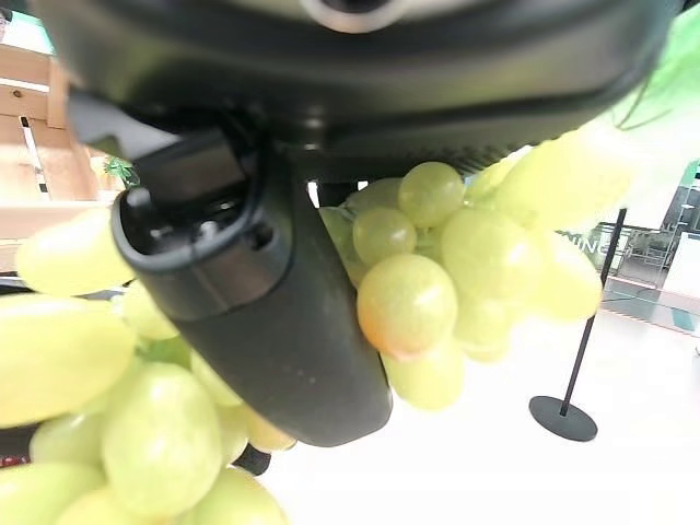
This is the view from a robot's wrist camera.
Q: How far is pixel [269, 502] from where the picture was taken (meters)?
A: about 0.093 m
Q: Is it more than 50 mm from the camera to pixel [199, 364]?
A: yep
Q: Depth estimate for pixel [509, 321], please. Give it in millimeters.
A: about 81 mm
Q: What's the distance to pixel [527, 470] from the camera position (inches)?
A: about 40.9 in
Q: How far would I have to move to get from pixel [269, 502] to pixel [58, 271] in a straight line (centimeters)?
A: about 8.4 cm
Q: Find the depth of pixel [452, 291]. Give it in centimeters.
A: about 7.4 cm
